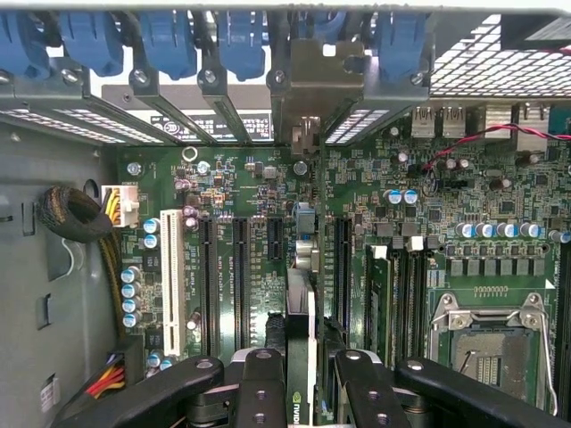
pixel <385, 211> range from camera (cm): 21.5
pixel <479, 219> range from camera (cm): 21.7
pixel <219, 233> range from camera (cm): 21.5
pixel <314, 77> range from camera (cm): 9.9
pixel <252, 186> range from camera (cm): 21.4
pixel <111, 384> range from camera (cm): 18.7
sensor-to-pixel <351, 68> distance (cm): 10.0
